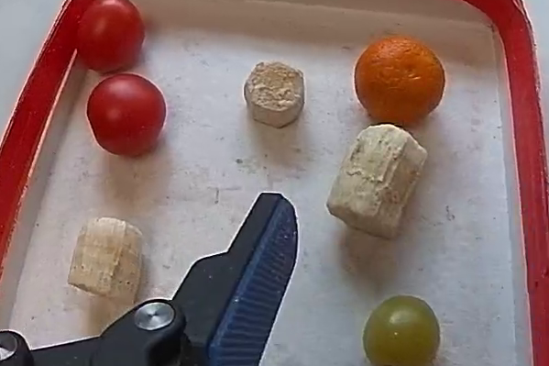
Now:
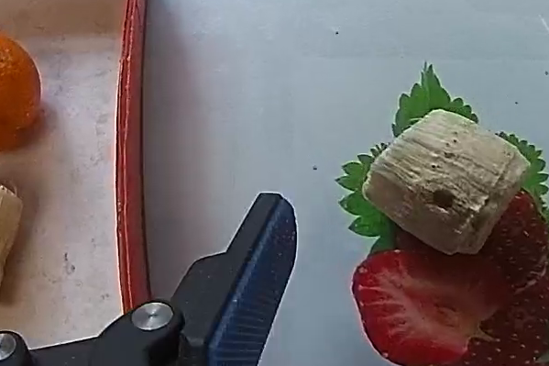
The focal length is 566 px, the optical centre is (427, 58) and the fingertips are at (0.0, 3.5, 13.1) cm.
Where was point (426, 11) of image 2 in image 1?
out of view
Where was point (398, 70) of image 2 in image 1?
out of view
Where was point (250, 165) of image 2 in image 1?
out of view
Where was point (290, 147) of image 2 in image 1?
out of view
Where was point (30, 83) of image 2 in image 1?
[442, 84]
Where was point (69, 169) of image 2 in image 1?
[448, 151]
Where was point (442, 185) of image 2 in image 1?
out of view
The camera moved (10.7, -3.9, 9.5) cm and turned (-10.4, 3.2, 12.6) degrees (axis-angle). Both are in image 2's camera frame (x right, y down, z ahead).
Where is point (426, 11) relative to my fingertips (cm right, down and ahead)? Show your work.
In image 1: out of view, so can't triangulate
Depth by eye ~ 18.2 cm
Right of the camera = (x - centre x) * depth / focal length = (426 - 427) * 18.2 / 566 = 0.0 cm
Down from the camera = (y - centre y) * depth / focal length = (11 - 58) * 18.2 / 566 = -1.5 cm
Offset = (right, down, depth) - fingertips = (0.0, -1.5, 18.2) - (0.0, 3.5, 13.1) = (0.0, -5.0, 5.1) cm
Would closing now pinch that exact spot? no
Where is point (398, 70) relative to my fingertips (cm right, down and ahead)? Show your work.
In image 1: out of view, so can't triangulate
Depth by eye ~ 17.1 cm
Right of the camera = (x - centre x) * depth / focal length = (398 - 427) * 17.1 / 566 = -0.9 cm
Down from the camera = (y - centre y) * depth / focal length = (70 - 58) * 17.1 / 566 = 0.4 cm
Offset = (right, down, depth) - fingertips = (-0.9, 0.4, 17.1) - (0.0, 3.5, 13.1) = (-0.9, -3.1, 4.0) cm
Would closing now pinch that exact spot? no
